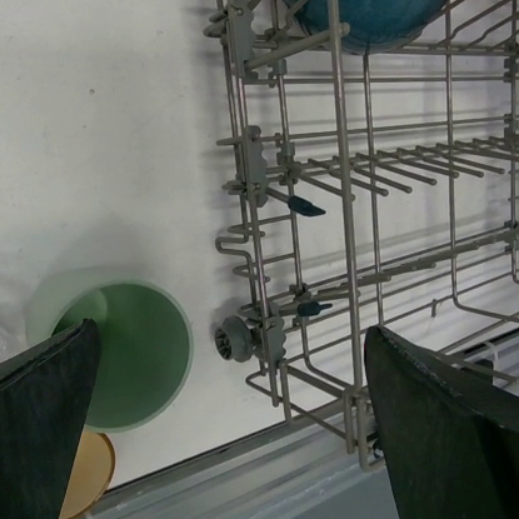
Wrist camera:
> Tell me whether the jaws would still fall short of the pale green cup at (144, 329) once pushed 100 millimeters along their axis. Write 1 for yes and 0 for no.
0
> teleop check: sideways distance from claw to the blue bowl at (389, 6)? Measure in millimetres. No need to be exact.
85 millimeters to the right
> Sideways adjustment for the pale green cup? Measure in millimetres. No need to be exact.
58 millimeters to the left
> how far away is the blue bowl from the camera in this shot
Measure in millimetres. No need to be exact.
~284 millimeters
